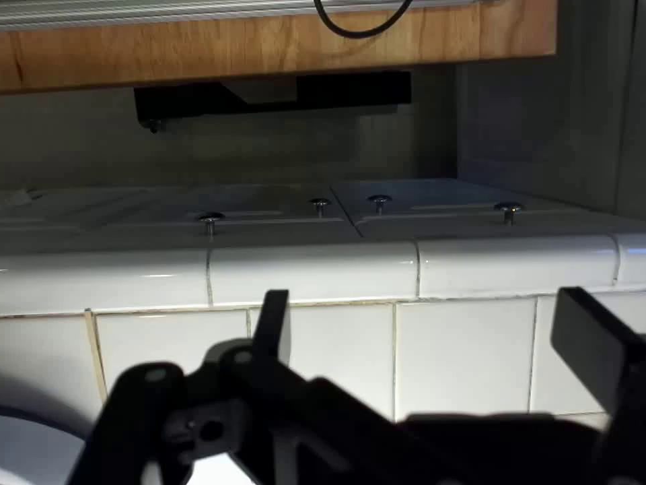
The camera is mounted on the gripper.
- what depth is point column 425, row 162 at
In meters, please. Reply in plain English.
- Point column 425, row 162 appears at a camera distance of 1.239 meters.
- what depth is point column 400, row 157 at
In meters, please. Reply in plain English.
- Point column 400, row 157 appears at a camera distance of 1.233 meters.
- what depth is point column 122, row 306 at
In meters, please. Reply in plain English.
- Point column 122, row 306 appears at a camera distance of 0.362 meters.
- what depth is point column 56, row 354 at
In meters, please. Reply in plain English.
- Point column 56, row 354 appears at a camera distance of 0.369 meters.
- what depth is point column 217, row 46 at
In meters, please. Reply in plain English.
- Point column 217, row 46 appears at a camera distance of 0.481 meters.
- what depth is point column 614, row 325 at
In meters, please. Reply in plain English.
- Point column 614, row 325 appears at a camera distance of 0.129 meters.
